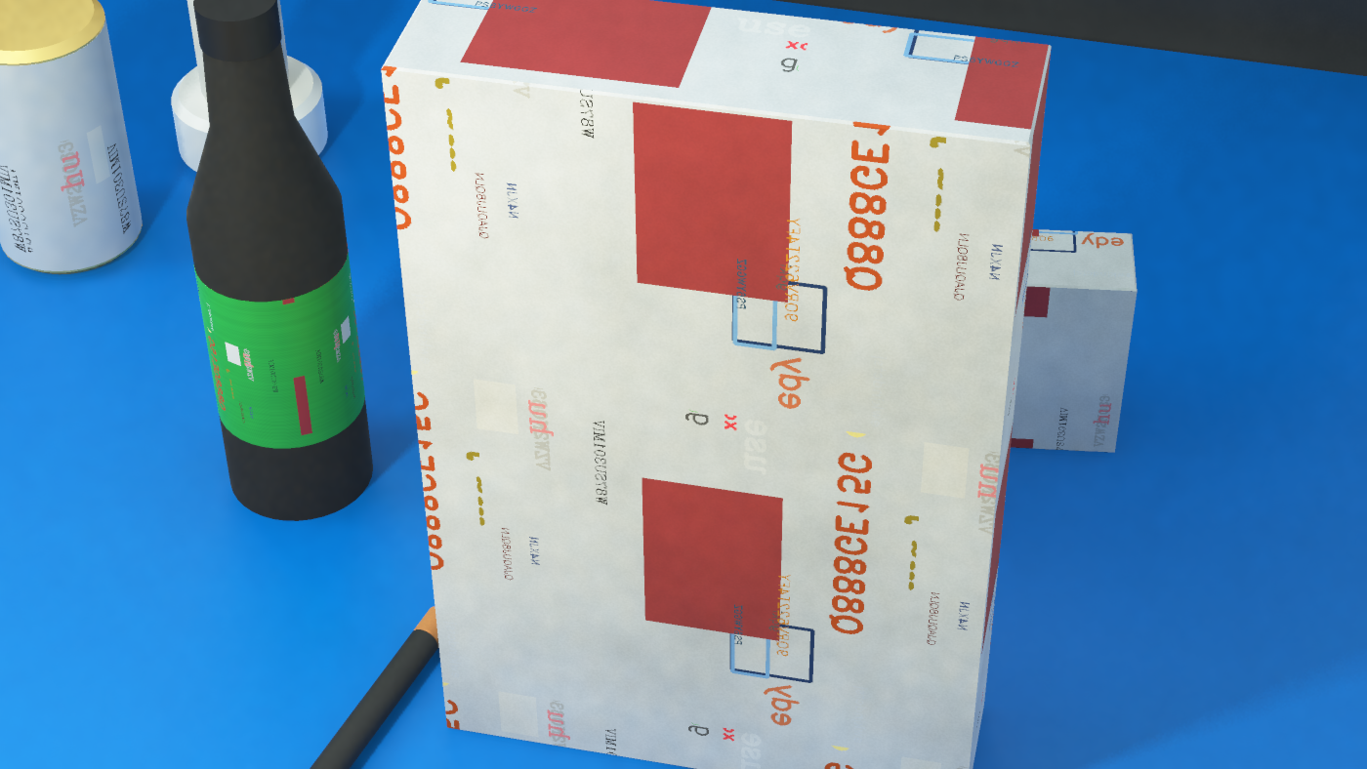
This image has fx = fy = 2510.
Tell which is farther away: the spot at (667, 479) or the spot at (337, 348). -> spot at (337, 348)
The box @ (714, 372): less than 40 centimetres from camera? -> no
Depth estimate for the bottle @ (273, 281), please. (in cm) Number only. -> 95.7
